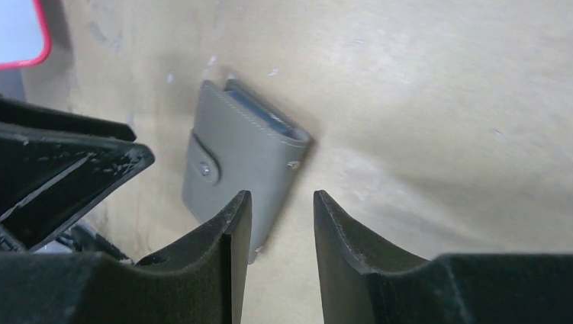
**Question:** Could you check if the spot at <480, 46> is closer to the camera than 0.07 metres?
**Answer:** no

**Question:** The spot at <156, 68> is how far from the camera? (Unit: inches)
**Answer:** 10.5 inches

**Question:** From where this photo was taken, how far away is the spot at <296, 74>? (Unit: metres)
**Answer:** 0.183 metres

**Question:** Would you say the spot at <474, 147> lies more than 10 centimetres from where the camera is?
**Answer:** yes

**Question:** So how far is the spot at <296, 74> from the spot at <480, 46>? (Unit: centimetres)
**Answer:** 8.9 centimetres

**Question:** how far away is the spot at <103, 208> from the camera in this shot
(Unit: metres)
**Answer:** 0.418 metres

